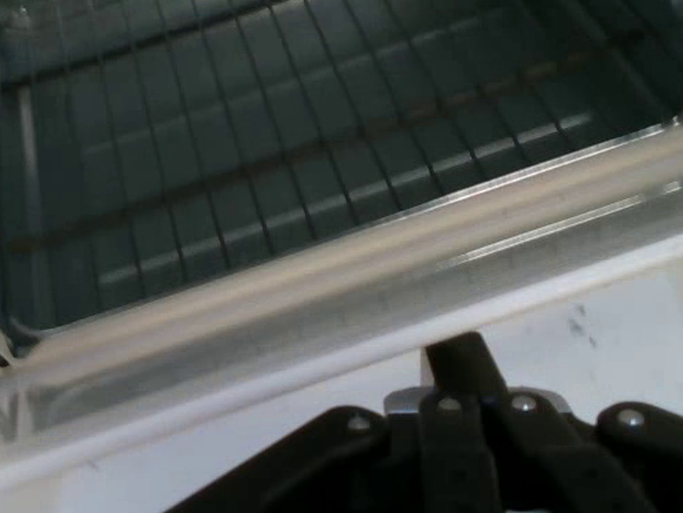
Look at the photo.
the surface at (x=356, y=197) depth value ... 0.441m.
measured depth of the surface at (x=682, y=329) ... 0.416m.
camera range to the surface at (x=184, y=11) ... 0.547m.
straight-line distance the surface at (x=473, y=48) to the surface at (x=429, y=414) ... 0.391m.
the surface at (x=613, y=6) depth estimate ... 0.468m.
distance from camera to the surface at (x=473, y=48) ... 0.492m.
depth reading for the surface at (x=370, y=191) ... 0.442m.
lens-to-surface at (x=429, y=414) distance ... 0.136m.
